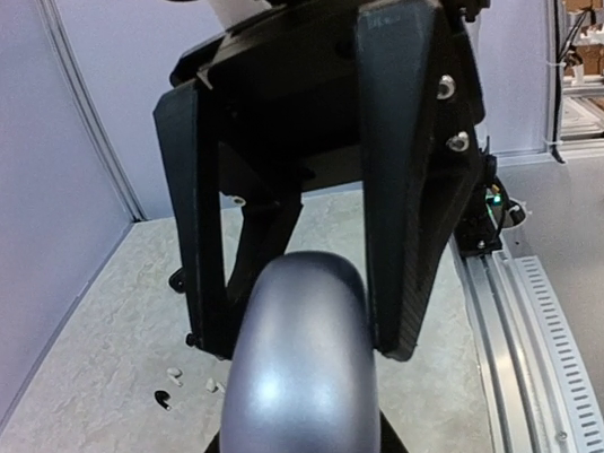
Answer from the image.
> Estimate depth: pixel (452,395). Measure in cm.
Somewhere near 37.5 cm.
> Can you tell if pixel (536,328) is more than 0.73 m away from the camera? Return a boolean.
False
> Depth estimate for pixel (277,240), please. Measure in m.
Somewhere near 0.129 m.
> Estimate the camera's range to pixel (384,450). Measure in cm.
That's 7.0 cm.
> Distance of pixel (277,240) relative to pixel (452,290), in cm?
It comes to 43.4 cm.
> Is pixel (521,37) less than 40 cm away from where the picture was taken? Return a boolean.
False
